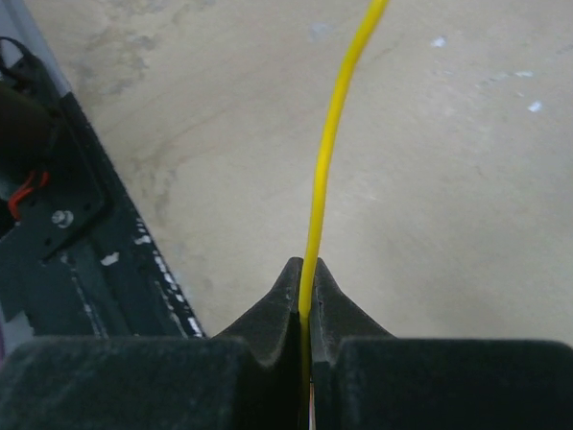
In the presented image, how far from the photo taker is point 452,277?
212mm

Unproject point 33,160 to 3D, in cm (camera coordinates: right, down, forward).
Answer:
(-19.3, -4.1, 32.9)

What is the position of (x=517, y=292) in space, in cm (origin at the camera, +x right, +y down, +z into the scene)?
(11.5, 3.8, 19.8)

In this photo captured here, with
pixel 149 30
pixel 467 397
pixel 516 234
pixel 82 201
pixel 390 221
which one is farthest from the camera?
pixel 149 30

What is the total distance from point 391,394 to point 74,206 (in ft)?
1.076

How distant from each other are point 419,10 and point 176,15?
0.199m

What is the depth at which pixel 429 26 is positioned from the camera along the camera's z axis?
0.258 m

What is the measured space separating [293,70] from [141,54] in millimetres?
144

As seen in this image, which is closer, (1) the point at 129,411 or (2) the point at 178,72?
(1) the point at 129,411

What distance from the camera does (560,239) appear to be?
0.197 meters

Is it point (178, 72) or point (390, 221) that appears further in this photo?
point (178, 72)

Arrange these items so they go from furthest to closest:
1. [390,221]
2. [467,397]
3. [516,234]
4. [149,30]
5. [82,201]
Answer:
[149,30], [82,201], [390,221], [516,234], [467,397]

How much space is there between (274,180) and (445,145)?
10.6 centimetres

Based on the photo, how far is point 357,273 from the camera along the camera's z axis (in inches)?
9.13

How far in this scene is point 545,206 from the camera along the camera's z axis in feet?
0.670

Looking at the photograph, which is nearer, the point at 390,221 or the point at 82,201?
the point at 390,221

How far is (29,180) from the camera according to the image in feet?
1.099

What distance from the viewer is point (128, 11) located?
1.230ft

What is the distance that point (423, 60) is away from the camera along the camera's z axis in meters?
0.253

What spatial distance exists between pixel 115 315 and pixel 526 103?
0.282 meters

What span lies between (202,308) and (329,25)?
0.208 metres

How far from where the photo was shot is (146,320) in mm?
271

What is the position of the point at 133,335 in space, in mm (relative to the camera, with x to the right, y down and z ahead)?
(-97, 77, 271)
